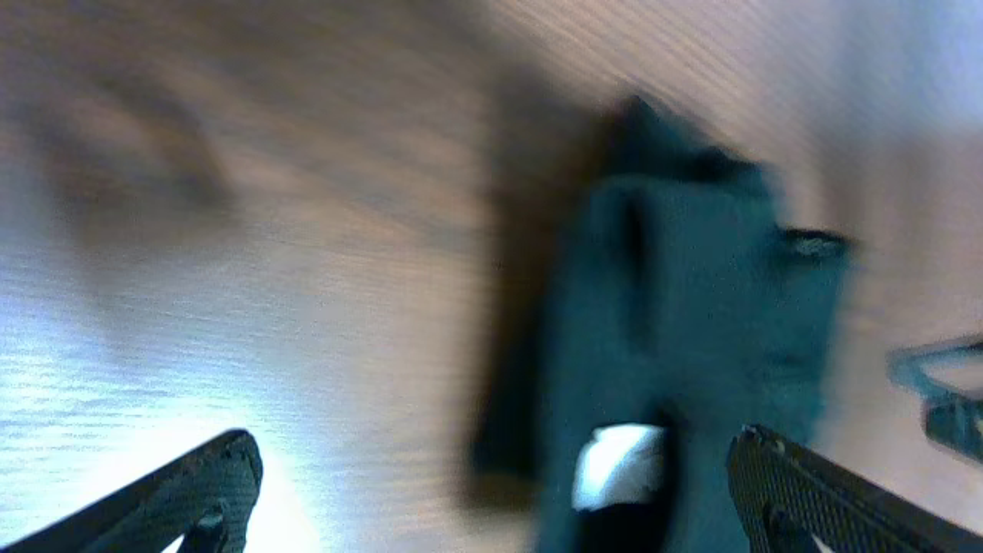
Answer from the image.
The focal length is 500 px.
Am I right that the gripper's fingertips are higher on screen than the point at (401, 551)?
Yes
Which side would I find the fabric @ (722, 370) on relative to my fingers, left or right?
Right
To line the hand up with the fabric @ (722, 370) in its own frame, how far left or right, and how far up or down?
Right by 10.0 cm, down by 6.1 cm
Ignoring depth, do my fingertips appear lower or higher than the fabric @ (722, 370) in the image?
Lower
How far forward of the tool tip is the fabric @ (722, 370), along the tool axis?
10.7 cm
